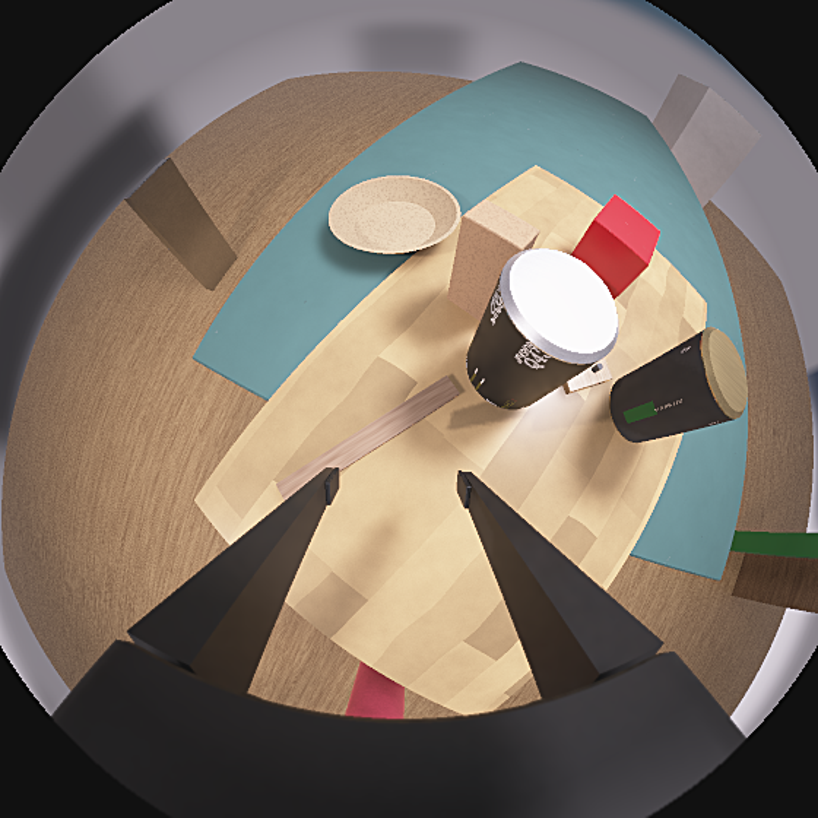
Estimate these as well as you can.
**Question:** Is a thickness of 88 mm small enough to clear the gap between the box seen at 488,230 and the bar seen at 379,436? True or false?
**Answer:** false

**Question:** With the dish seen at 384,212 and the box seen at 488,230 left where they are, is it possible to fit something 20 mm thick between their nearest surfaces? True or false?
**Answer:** true

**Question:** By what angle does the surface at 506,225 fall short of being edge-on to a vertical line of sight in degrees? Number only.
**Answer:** 90

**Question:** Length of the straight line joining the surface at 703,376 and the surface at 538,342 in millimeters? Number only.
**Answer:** 123

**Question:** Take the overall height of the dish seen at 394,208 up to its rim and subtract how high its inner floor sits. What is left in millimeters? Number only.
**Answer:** 23

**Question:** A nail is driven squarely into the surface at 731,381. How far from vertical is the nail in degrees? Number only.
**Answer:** 0

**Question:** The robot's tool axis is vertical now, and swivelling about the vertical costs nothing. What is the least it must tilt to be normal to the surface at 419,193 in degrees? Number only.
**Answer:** 47

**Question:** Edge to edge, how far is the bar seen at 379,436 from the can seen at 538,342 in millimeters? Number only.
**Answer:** 13

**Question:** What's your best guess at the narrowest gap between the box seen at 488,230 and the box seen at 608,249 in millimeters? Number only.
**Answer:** 89

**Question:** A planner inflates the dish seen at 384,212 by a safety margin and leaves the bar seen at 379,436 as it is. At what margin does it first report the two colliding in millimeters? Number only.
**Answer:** 117

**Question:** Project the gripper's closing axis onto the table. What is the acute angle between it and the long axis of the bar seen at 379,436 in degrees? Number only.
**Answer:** 34

